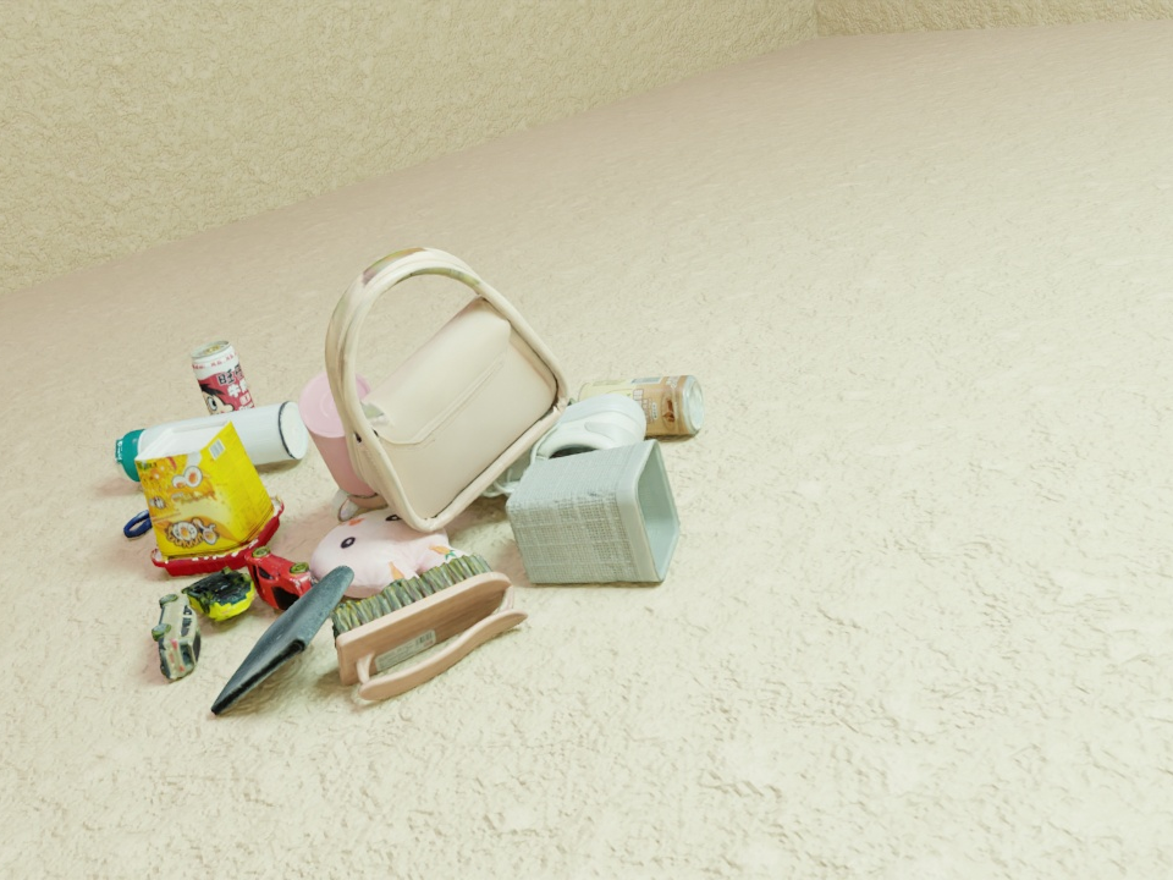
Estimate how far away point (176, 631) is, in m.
0.923
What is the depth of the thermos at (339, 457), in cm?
103.6
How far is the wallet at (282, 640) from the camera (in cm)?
85.8
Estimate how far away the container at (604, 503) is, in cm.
90.2
